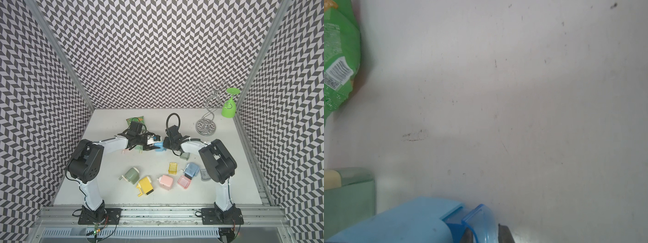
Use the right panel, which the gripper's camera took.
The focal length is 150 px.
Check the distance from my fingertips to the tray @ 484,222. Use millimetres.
roughly 16 mm
